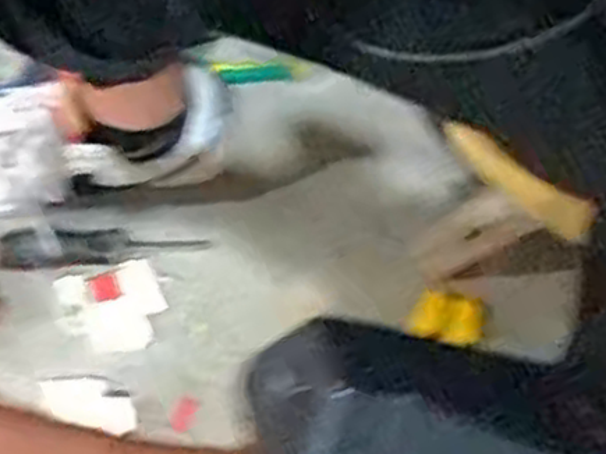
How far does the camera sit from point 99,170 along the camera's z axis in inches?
28.84

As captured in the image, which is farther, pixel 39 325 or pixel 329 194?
pixel 329 194

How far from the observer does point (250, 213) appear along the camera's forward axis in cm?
82.0

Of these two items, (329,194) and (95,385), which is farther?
(329,194)

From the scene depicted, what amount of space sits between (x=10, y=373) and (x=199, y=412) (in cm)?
15.0

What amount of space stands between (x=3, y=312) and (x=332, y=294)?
264 mm

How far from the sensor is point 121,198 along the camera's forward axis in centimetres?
79.8

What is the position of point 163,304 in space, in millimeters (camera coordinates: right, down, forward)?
(-110, 62, 776)

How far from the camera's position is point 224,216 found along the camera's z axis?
0.814 m

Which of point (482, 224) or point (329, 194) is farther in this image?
point (329, 194)

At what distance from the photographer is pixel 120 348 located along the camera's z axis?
757mm

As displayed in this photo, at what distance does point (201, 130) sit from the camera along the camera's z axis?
2.424ft

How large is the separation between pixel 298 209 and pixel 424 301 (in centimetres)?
12.4

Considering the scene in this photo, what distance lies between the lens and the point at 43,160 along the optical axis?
700 mm

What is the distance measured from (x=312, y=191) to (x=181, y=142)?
0.143m

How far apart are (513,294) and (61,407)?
1.234 feet

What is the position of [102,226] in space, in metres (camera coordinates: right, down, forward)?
(-0.162, -0.001, 0.782)

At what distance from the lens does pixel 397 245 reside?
823mm

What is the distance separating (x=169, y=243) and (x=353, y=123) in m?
0.195

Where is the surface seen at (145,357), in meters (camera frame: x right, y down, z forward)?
(-0.122, 0.102, 0.758)

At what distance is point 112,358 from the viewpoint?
752 millimetres
